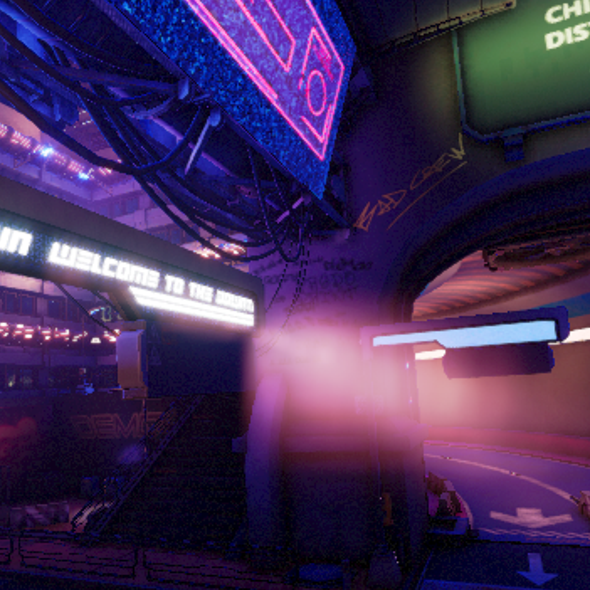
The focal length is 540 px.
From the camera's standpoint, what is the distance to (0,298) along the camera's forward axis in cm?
3156

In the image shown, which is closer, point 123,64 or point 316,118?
point 123,64

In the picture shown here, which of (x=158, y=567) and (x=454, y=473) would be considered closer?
(x=158, y=567)

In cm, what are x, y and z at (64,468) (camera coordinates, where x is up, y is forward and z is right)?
(-1100, 3226, -1463)

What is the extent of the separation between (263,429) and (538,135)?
12.4 metres

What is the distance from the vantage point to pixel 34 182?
3539cm

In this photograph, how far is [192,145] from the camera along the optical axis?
11694mm

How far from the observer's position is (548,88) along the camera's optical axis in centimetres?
1666

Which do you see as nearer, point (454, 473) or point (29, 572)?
point (29, 572)

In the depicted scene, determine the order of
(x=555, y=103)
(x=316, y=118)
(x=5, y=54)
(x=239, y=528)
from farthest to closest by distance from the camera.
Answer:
(x=239, y=528) → (x=555, y=103) → (x=316, y=118) → (x=5, y=54)

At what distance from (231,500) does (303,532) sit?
4.55 m

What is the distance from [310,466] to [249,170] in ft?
32.5

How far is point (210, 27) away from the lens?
918cm

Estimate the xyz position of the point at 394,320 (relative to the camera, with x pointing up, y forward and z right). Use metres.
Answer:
(-1.02, 20.43, 3.61)

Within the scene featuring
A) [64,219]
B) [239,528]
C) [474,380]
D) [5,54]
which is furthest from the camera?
[474,380]

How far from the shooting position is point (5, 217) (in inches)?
150

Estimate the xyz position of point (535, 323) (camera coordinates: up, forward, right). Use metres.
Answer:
(-0.81, 14.51, 6.17)

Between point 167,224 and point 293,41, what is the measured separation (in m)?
26.8

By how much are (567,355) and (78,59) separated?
38336 mm

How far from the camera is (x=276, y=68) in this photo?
37.8ft

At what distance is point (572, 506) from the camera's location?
23.7 metres

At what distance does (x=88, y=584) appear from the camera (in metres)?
15.7

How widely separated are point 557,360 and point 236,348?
38.2m
